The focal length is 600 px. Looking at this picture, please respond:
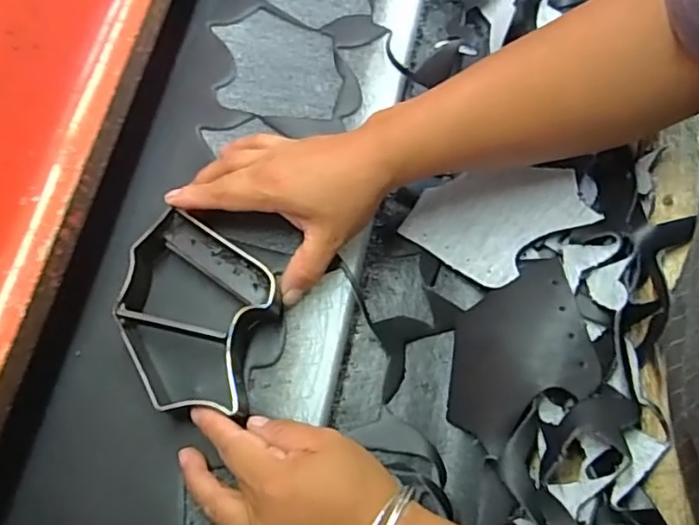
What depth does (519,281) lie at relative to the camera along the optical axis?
428 mm

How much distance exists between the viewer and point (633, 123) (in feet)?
1.26

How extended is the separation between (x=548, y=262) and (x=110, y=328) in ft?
1.04

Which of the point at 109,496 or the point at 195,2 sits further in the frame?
the point at 195,2

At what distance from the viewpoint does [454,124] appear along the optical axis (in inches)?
15.69

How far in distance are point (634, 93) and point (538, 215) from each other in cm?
10.9

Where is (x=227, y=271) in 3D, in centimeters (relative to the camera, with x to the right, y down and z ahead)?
(-8.7, 0.6, 42.8)

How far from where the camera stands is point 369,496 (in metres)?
0.34

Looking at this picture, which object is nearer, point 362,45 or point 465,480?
point 465,480

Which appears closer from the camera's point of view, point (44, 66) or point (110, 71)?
point (44, 66)

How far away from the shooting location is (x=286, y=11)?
1.764ft

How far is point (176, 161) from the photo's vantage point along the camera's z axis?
1.596 ft

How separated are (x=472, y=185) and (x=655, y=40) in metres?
0.16

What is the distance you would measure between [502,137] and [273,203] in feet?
0.52

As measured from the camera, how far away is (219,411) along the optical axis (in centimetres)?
37.1

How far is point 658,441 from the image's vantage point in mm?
354

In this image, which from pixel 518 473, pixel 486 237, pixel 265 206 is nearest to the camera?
pixel 518 473

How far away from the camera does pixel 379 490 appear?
34.1 cm

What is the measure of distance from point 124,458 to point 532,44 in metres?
0.39

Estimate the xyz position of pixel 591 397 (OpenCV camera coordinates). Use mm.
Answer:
(152, 85, 376)

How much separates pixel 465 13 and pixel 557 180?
196mm

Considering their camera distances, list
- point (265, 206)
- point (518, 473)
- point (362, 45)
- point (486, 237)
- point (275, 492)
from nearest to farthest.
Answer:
point (275, 492)
point (518, 473)
point (265, 206)
point (486, 237)
point (362, 45)

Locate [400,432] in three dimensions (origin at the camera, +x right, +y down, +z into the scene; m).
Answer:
(0.036, 0.120, 0.423)
